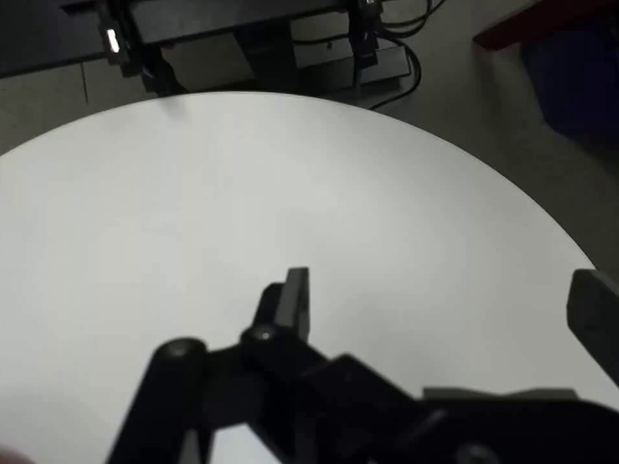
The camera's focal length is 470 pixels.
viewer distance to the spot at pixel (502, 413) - 9.0 cm
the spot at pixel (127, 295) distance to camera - 48.0 cm
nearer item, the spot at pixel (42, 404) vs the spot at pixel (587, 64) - the spot at pixel (42, 404)
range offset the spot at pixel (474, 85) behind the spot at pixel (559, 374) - 86.5 cm
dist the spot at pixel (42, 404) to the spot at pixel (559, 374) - 52.5 cm
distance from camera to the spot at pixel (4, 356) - 49.0 cm
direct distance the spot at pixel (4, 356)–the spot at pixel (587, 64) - 121.9 cm
